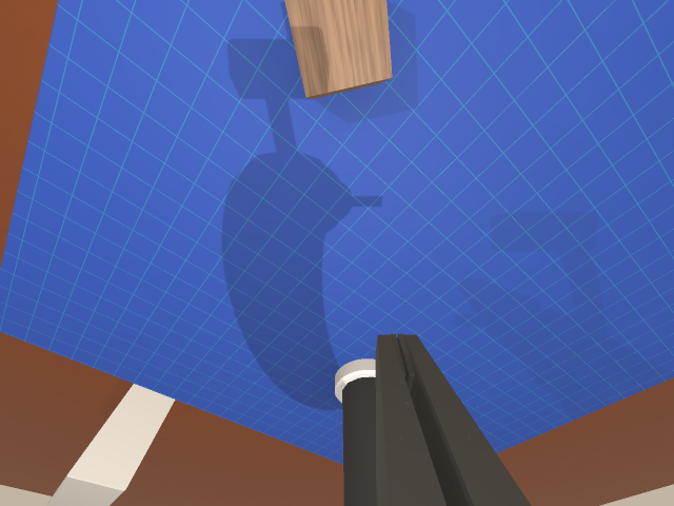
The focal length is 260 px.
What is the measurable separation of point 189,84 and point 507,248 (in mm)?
321

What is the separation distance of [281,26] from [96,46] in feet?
0.441

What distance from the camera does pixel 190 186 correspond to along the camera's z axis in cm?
23.5

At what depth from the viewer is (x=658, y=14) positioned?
0.177 metres

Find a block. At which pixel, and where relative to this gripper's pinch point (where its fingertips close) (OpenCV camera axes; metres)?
[340,44], offset (-0.019, -0.149, 0.048)

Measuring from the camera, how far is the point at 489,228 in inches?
10.06

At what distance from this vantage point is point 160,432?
2005 millimetres

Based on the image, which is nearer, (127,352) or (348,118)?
(348,118)

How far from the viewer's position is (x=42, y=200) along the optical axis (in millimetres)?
242

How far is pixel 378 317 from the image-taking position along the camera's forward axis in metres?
0.315

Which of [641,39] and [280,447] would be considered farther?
[280,447]

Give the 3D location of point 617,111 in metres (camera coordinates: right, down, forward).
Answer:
(0.223, -0.112, 0.205)

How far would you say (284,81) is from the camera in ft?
0.642

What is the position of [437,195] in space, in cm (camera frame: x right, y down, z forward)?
(9.3, -5.3, 23.9)

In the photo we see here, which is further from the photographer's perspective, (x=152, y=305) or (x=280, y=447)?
(x=280, y=447)

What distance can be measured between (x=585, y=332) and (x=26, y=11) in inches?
62.28

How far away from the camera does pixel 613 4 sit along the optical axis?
0.174 m

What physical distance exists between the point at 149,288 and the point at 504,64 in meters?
0.394
